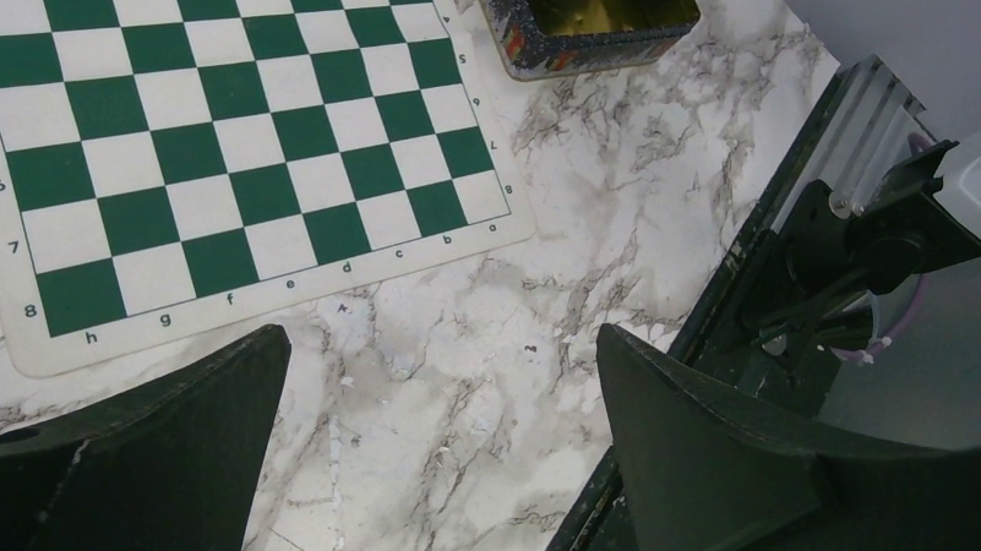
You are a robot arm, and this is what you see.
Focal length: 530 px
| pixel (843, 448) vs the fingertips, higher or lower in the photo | Lower. |
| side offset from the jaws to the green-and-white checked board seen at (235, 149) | Left 14 centimeters. |
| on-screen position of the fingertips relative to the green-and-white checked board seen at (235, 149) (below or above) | Below. |
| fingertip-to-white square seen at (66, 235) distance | 27 centimeters. |
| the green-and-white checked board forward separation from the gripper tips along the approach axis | 20 centimeters. |
